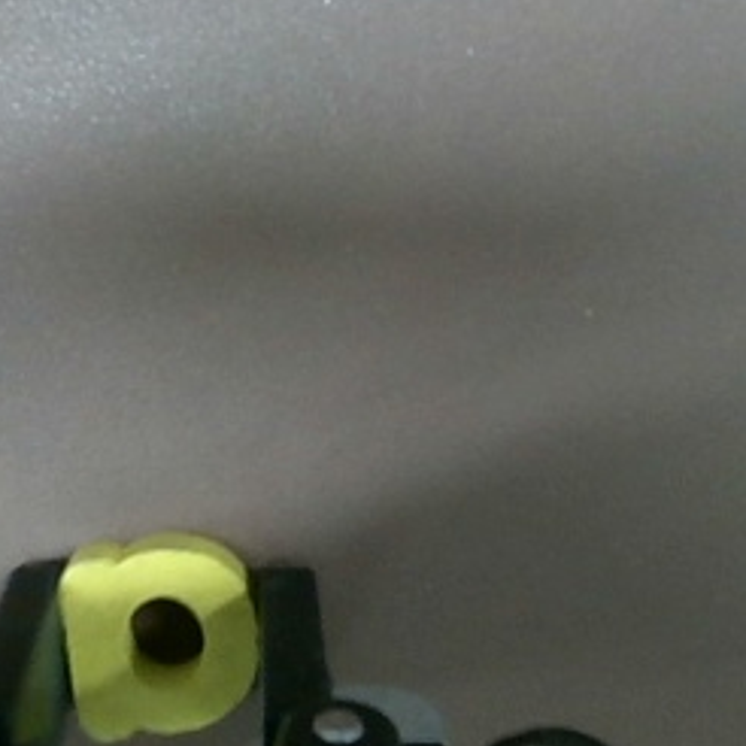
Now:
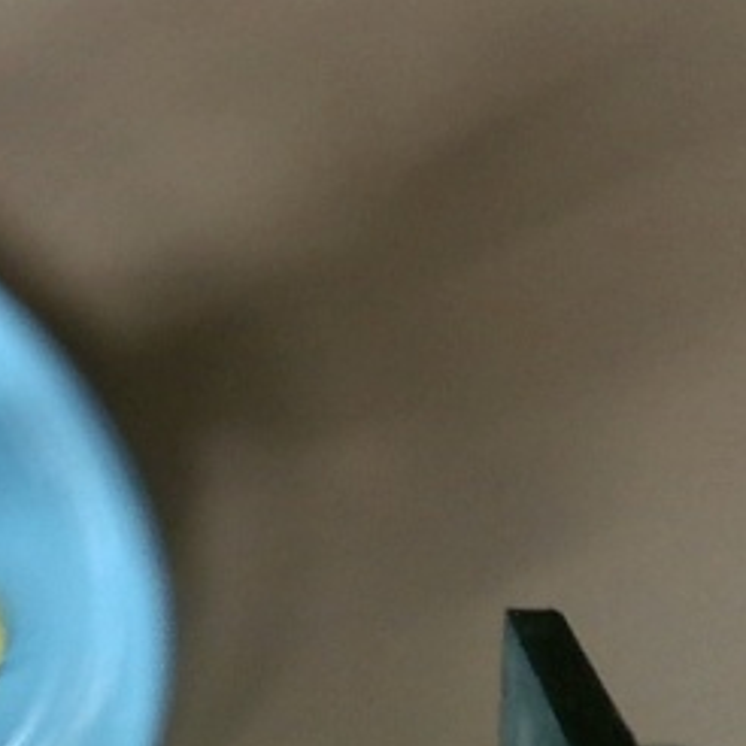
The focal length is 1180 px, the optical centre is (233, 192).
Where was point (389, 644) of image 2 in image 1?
out of view
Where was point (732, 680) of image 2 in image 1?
out of view
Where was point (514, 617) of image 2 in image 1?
on the gripper
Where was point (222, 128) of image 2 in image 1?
out of view
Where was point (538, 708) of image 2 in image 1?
on the gripper
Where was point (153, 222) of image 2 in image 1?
out of view
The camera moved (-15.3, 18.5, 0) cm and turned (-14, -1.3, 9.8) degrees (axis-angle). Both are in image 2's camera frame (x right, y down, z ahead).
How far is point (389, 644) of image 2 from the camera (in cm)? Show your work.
In image 1: out of view, so can't triangulate
Depth by eye ≈ 23.9 cm
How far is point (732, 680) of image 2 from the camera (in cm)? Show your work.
In image 1: out of view, so can't triangulate
Depth by eye ≈ 24.2 cm
